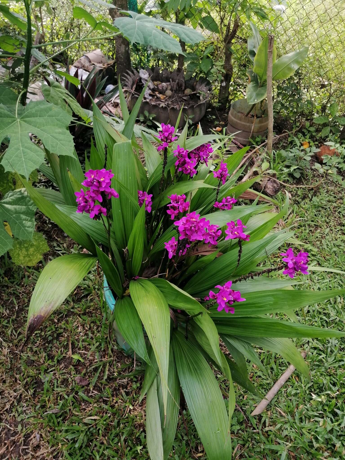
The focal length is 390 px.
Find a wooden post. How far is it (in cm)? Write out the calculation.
Pixel: (270, 93)
Edges: (270, 35), (270, 152)
Apparent span = 152 - 35 = 117 px
Real span: about 62.8 cm
Distance from the camera = focal length * real span / apparent span = 390 * 62.8 / 117 = 209.3 cm
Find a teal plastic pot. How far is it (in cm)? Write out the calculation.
Pixel: (116, 329)
Edges: (104, 276), (129, 355)
Apparent span = sqrt((129 - 104)^2 + (355 - 276)^2) = 83 px
Real span: about 28.6 cm
Distance from the camera = focal length * real span / apparent span = 390 * 28.6 / 83 = 134.4 cm
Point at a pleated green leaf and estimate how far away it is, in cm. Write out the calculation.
Pixel: (154, 324)
Edges: (144, 279), (166, 412)
Apparent span = sqrt((166 - 144)^2 + (412 - 279)^2) = 135 px
Real span: about 35.6 cm
Distance from the camera = focal length * real span / apparent span = 390 * 35.6 / 135 = 102.8 cm
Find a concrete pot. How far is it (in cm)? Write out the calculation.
Pixel: (245, 122)
Edges: (231, 107), (263, 136)
Apparent span = sqrt((263 - 231)^2 + (136 - 107)^2) = 43 px
Real span: about 26.4 cm
Distance from the camera = focal length * real span / apparent span = 390 * 26.4 / 43 = 239.4 cm
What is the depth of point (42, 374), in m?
1.36
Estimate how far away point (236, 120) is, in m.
2.38
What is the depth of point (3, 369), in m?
1.36
